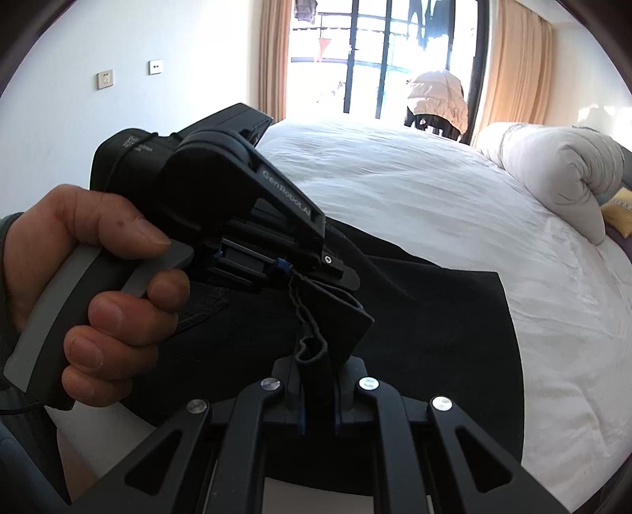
Input: In this picture, how far from the camera is the pants at pixel (435, 316)? Tell me briefly.
Output: Its depth is about 19.3 centimeters.
Input: Depth to the white bed at pixel (454, 206), please. Tell me briefly.
Output: 39.7 centimeters from the camera.
Input: Could you tell me how far apart the pants at pixel (435, 316) and the surface at (177, 385) really are? Tell me briefly.
Output: roughly 20.9 centimeters
Input: Let me know the depth of the surface at (354, 143). Tell me briefly.
Output: Roughly 59.2 centimeters.
Input: How distant is the white bed at pixel (454, 206) from the surface at (262, 85)? Tell me briefly.
Output: 216.1 centimeters or so.
